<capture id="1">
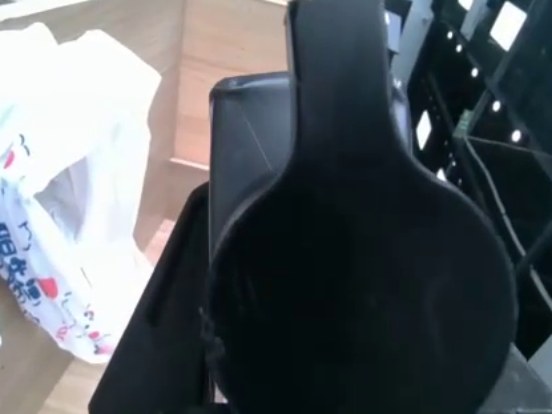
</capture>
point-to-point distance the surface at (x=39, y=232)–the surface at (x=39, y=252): 2.4 cm
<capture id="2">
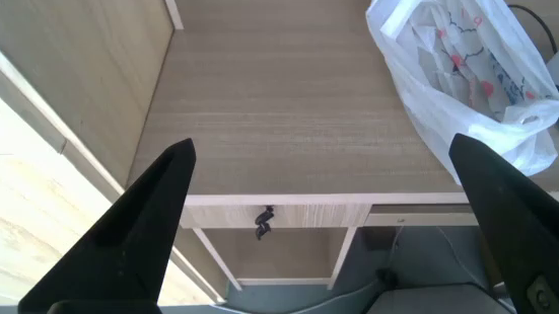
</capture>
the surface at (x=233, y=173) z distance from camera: 42.1 cm
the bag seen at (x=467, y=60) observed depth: 49.8 cm
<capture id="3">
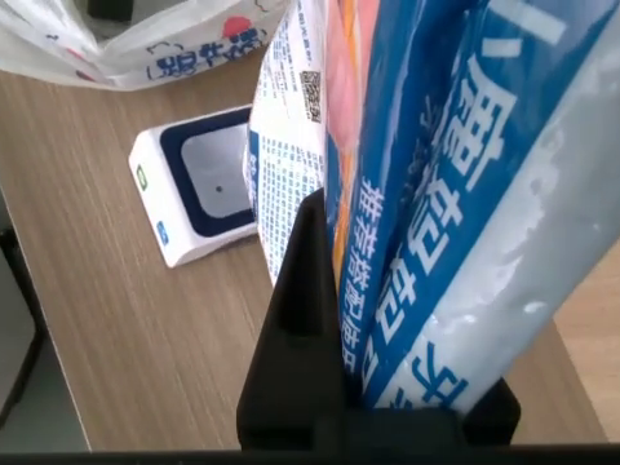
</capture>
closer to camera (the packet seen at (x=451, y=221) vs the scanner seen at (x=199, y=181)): the packet
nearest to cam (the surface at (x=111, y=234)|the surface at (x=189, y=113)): the surface at (x=111, y=234)
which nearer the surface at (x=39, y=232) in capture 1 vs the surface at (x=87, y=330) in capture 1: the surface at (x=39, y=232) in capture 1
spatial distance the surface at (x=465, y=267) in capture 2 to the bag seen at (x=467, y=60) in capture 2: 76.8 cm
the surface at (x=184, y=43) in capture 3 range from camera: 31.9 cm
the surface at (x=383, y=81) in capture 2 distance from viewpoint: 50.4 cm
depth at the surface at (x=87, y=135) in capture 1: 30.5 cm
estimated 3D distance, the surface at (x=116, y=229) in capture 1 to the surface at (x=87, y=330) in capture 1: 14.8 cm
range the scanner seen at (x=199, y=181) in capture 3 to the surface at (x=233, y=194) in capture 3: 2.5 cm
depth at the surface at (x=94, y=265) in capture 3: 30.9 cm
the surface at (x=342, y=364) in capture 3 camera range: 7.5 cm
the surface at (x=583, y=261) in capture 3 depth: 4.9 cm
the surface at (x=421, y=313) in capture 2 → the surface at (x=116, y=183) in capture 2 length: 92.4 cm
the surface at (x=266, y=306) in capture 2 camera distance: 98.8 cm
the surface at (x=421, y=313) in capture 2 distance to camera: 94.8 cm
